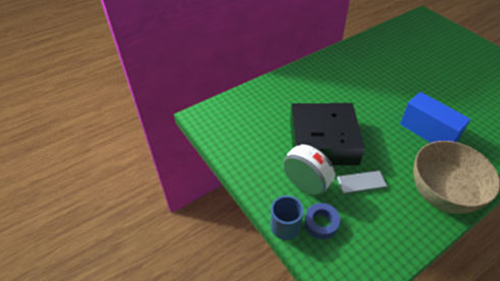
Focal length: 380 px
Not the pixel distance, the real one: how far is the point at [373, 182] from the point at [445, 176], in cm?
13.4
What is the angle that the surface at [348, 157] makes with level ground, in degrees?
90
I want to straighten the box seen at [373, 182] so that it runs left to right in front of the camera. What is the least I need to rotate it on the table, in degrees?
8
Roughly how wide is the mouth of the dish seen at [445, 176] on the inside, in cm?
13.0
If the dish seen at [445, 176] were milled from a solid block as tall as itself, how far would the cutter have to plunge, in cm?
4.2
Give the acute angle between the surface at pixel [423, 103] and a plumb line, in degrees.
89
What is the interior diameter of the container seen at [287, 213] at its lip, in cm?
4.3
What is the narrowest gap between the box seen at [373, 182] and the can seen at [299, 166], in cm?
2.5
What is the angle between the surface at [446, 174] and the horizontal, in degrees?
0
